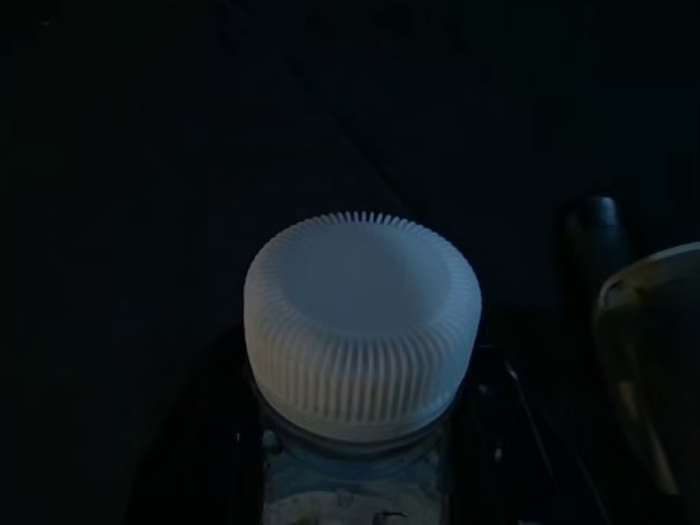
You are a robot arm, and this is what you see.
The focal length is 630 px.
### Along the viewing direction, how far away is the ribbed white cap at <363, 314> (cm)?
Looks like 7 cm.

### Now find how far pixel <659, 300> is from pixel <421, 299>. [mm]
~191 mm

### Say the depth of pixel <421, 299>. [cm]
Roughly 7 cm from the viewpoint.

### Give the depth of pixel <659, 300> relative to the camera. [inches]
Its depth is about 9 in.

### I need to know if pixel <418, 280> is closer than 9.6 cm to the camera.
Yes

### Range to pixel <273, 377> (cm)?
I'd estimate 7 cm.

